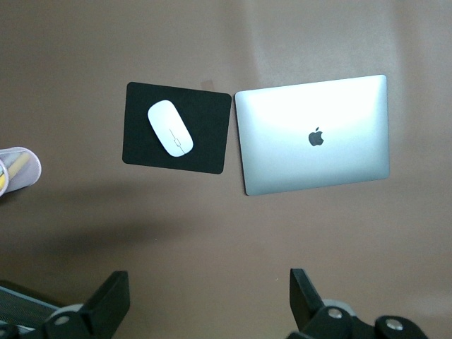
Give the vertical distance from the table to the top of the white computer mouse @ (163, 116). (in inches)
0.9 in
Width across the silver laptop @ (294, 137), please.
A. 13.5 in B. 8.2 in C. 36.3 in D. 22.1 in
B
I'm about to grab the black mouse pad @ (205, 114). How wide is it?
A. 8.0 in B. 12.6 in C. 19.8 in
A
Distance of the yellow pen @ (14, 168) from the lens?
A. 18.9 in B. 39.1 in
A
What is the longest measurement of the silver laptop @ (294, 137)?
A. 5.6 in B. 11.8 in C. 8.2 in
B
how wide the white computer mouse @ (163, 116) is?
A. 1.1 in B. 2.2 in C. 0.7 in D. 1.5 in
B
